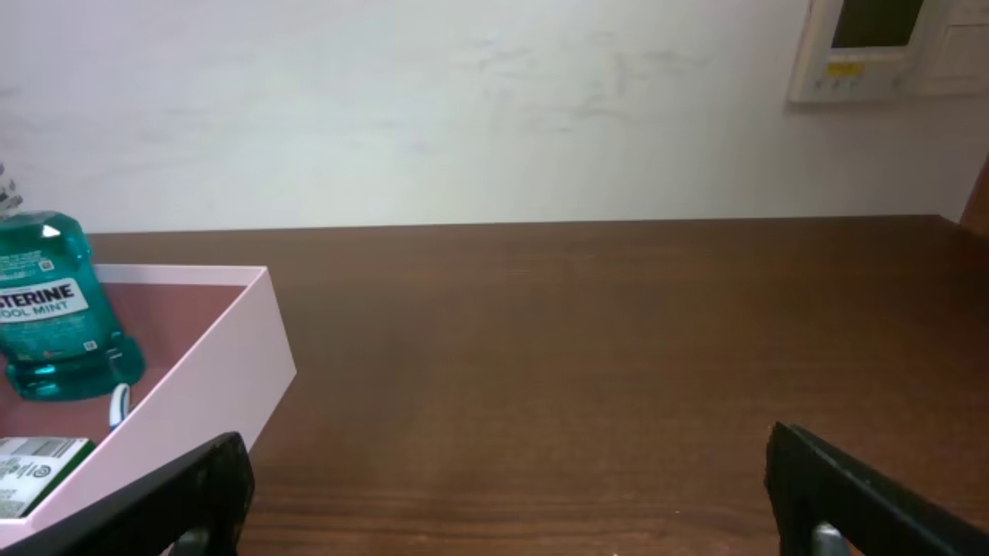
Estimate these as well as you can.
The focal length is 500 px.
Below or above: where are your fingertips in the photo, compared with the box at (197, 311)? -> below
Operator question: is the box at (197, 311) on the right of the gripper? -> no
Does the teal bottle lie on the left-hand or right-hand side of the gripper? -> left
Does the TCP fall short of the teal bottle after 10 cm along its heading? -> yes
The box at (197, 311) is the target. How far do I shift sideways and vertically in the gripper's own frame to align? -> 21.4 cm to the left, 10.2 cm down
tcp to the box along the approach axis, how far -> 24.4 cm
